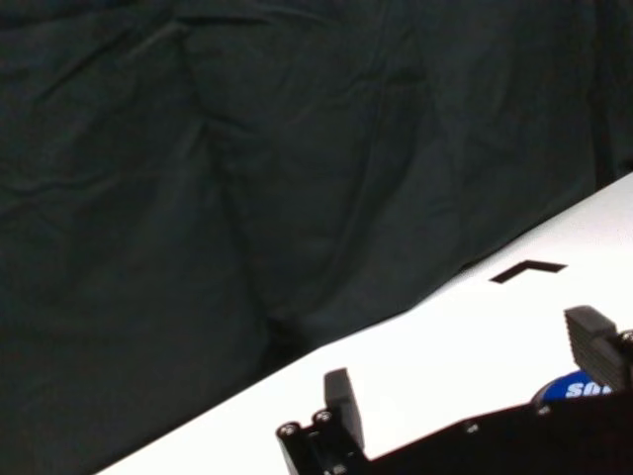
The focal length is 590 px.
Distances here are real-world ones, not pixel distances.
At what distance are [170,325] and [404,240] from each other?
19.1 cm

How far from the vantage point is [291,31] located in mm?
397

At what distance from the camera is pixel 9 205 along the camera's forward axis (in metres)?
0.318

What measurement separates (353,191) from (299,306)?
97mm

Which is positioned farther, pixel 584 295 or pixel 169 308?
pixel 584 295

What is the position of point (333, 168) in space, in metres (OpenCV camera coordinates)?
(0.008, -0.058, 0.433)

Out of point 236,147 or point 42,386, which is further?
point 236,147

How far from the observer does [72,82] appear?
1.084ft

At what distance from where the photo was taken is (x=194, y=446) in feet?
1.236

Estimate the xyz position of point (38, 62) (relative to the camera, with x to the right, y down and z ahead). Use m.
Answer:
(-0.150, -0.098, 0.316)

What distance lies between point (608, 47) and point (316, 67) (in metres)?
0.346

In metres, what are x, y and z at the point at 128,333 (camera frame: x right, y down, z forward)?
(-0.123, 0.054, 0.375)

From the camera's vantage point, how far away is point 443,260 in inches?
19.47

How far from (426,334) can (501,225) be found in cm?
15.5

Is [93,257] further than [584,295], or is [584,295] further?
[584,295]

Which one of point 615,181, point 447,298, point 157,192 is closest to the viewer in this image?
point 157,192

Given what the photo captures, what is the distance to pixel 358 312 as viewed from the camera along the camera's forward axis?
465 mm

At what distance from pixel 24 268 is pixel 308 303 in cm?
20.0

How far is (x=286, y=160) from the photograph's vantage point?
41.9 centimetres

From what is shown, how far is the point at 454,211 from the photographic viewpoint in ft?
1.613

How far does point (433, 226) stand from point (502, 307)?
0.286 feet

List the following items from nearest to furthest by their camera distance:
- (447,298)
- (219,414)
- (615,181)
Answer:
(219,414) → (447,298) → (615,181)

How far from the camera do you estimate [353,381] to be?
396mm
